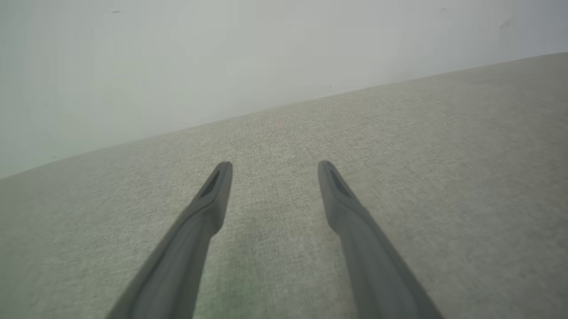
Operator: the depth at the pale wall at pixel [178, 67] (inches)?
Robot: Somewhere near 16.3 inches.
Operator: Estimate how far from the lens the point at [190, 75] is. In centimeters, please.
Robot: The depth is 42.5 centimeters.
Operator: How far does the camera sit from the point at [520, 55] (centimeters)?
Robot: 56.2 centimeters, roughly.
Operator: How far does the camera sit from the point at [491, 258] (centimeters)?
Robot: Approximately 9.6 centimeters.
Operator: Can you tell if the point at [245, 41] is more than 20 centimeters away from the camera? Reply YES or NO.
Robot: YES
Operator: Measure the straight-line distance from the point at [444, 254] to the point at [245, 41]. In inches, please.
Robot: They're about 17.3 inches apart.
